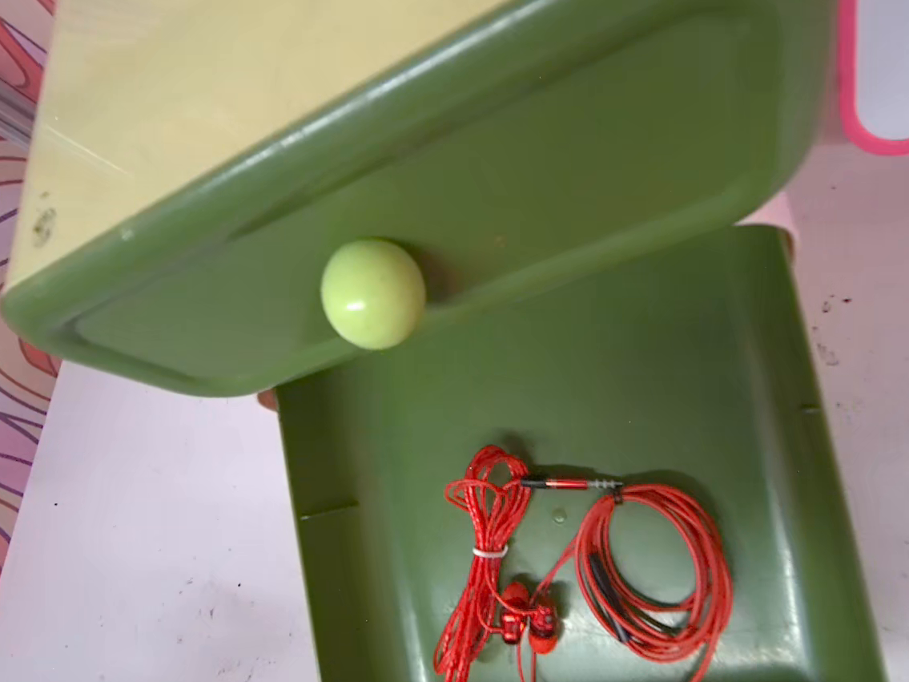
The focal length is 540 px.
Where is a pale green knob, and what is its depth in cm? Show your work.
Location: (372, 277)
Endpoints: (321, 294), (425, 294)
Size in the image = 425 − 321 = 104 px
Physical size ≈ 2.4 cm
Distance = focal length × physical size ÷ size in the image = 540 × 2.4 ÷ 104 = 12.5 cm
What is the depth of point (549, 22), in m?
0.086
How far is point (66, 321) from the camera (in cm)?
14.1
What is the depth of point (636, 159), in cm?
11.1
